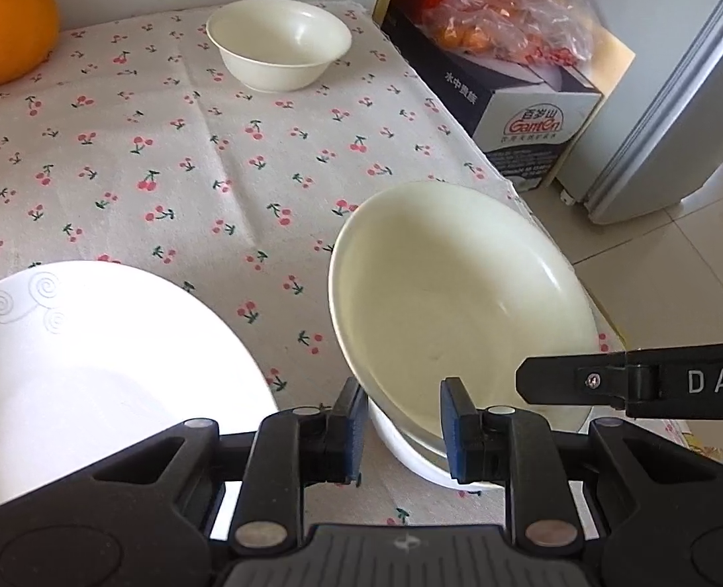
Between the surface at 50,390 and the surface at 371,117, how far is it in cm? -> About 29.6 cm
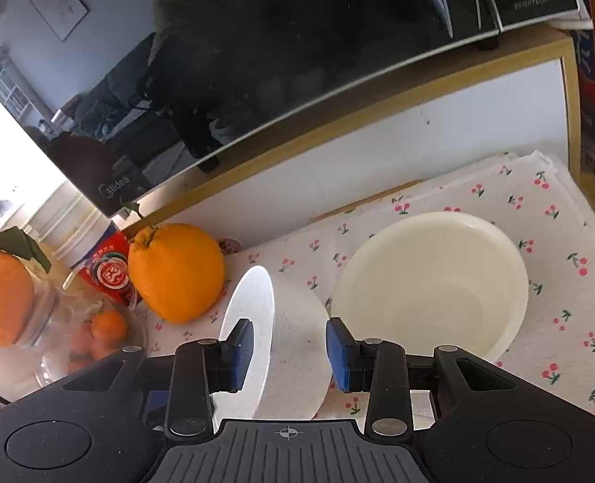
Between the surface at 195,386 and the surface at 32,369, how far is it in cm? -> About 34.9 cm
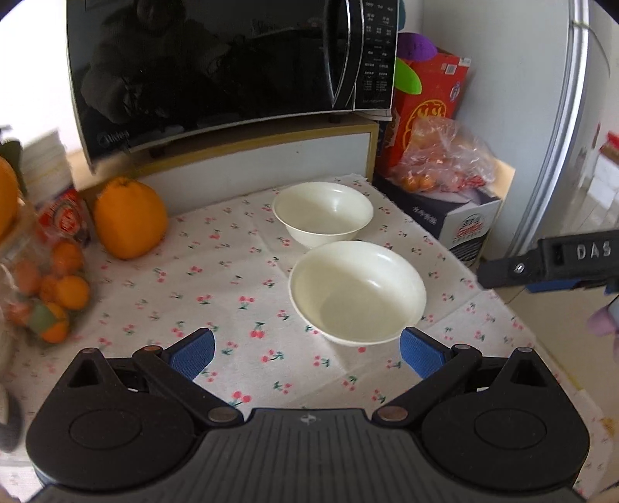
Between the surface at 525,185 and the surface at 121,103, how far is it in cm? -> About 83.3 cm
